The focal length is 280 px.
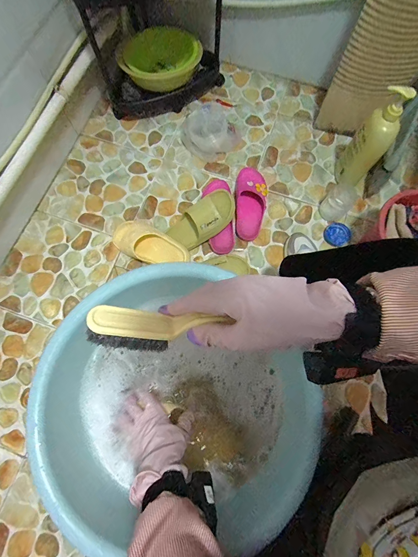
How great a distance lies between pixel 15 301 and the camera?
77.7 cm

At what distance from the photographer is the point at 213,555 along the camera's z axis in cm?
30.8

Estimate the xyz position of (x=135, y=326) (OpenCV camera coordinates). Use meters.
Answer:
(-0.078, 0.051, 0.296)

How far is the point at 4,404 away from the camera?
0.72 meters

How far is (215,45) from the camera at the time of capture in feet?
2.71

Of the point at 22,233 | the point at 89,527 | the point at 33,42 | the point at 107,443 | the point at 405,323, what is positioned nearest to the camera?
the point at 405,323

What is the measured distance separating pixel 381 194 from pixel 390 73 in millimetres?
300

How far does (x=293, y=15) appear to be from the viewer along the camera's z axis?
31.45 inches

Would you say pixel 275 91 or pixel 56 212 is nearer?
pixel 56 212

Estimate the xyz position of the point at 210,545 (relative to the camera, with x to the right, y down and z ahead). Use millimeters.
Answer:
(2, 299, 314)

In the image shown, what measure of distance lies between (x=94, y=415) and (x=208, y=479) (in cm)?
23.7

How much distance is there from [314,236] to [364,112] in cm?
36.9

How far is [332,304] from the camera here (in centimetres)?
26.2

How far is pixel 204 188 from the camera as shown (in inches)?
34.36

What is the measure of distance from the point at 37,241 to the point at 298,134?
2.867ft

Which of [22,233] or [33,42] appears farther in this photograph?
[22,233]

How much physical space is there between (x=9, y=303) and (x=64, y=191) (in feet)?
1.19

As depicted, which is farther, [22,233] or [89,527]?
[22,233]

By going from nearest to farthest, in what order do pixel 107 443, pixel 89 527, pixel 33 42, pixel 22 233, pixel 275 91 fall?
pixel 89 527, pixel 107 443, pixel 33 42, pixel 22 233, pixel 275 91

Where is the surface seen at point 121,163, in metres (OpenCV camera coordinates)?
(-0.276, -0.363, 0.886)

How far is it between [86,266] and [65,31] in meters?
0.59

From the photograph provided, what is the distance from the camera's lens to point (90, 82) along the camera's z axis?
0.90m

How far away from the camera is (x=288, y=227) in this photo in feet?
2.76
